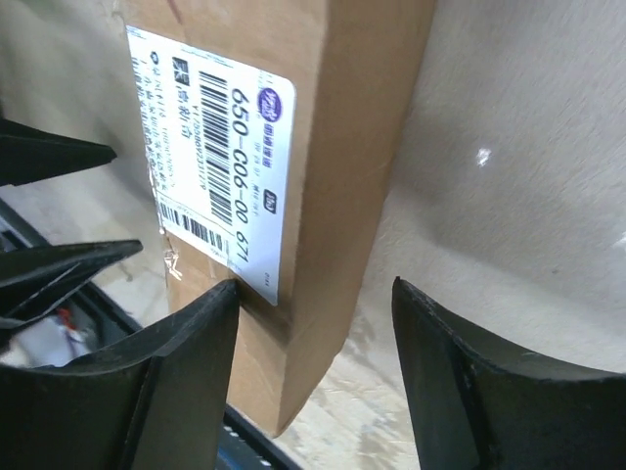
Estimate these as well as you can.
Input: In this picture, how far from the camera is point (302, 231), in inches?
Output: 4.4 inches
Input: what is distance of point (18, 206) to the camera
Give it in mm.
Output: 446 millimeters
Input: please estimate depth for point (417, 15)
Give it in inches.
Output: 4.6 inches
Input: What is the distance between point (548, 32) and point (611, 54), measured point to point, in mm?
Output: 18 millimeters
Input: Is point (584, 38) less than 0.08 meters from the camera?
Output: No
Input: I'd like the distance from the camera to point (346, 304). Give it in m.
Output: 0.189 meters
